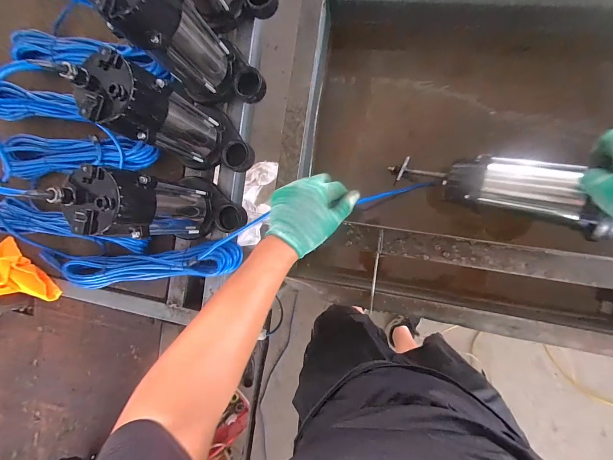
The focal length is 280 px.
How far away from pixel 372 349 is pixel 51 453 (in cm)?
79.8

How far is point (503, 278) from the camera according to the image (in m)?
0.699

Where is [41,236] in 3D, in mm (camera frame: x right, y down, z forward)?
(-564, 13, 602)

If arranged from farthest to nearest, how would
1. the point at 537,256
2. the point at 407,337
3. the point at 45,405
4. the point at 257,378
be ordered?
the point at 257,378 → the point at 407,337 → the point at 45,405 → the point at 537,256

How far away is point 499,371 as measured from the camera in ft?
3.883

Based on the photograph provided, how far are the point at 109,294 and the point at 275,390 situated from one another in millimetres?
1020

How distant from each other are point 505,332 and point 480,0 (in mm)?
574

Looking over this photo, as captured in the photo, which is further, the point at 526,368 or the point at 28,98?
the point at 526,368

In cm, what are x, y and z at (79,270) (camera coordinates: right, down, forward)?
(-45.9, 8.1, 57.1)

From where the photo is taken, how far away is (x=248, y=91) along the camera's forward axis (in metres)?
0.544

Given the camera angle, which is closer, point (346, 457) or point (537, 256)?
point (346, 457)

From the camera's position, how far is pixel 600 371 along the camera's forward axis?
111.2 centimetres

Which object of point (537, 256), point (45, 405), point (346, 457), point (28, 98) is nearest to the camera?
point (346, 457)

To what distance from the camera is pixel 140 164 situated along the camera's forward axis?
22.01 inches

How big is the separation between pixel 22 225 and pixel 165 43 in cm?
50.1

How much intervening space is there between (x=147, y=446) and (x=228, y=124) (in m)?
0.485

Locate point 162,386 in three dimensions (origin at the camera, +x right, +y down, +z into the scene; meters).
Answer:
(-0.144, 0.157, 0.283)

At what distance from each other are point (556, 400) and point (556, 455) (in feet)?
0.702

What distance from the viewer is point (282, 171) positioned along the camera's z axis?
54.5 centimetres

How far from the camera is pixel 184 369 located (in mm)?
296

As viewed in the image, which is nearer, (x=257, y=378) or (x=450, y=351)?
(x=450, y=351)

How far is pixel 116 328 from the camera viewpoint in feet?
1.997

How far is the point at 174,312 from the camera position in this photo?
0.586 meters
